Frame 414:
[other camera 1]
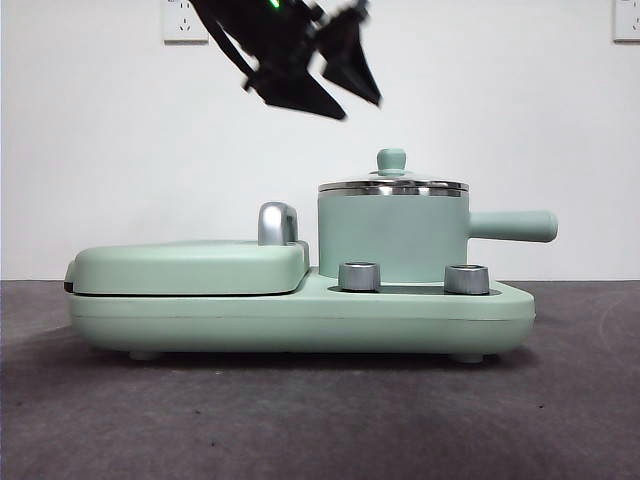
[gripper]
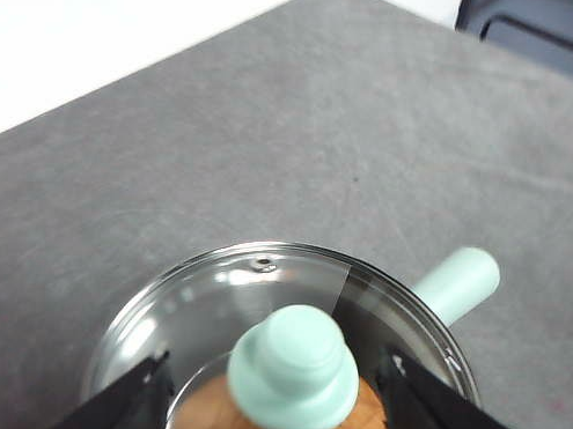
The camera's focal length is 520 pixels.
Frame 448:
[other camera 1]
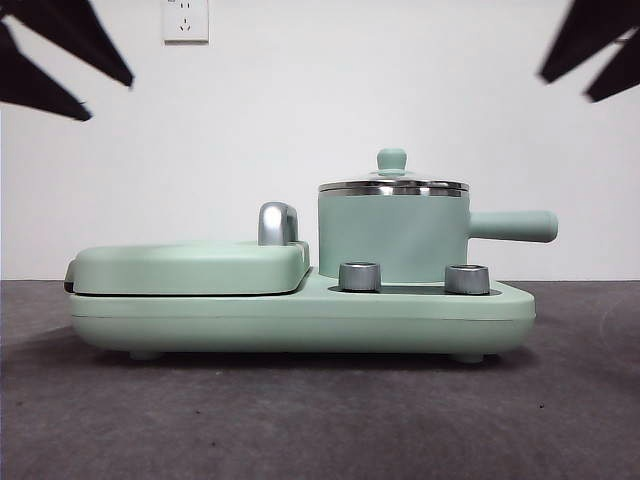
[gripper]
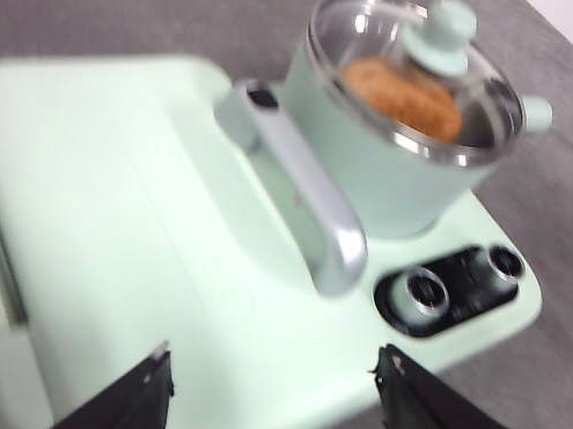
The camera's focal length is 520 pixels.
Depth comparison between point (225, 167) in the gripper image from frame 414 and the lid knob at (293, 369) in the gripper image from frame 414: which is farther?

Point (225, 167) in the gripper image from frame 414.

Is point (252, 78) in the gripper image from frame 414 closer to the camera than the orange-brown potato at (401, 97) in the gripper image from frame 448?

No.

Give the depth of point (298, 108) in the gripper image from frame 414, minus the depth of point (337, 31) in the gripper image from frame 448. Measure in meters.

0.232 meters.

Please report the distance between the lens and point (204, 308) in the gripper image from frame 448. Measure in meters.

0.254 meters.

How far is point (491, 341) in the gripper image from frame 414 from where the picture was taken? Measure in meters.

0.415 meters.

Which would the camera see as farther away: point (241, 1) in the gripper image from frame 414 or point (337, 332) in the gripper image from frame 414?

Point (241, 1) in the gripper image from frame 414.

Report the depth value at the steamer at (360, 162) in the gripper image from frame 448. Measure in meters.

0.319 meters.

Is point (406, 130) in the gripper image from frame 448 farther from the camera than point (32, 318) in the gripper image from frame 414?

No.

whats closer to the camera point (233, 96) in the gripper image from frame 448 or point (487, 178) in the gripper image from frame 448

Point (233, 96) in the gripper image from frame 448.

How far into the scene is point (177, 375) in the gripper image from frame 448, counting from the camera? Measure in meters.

0.229 meters.

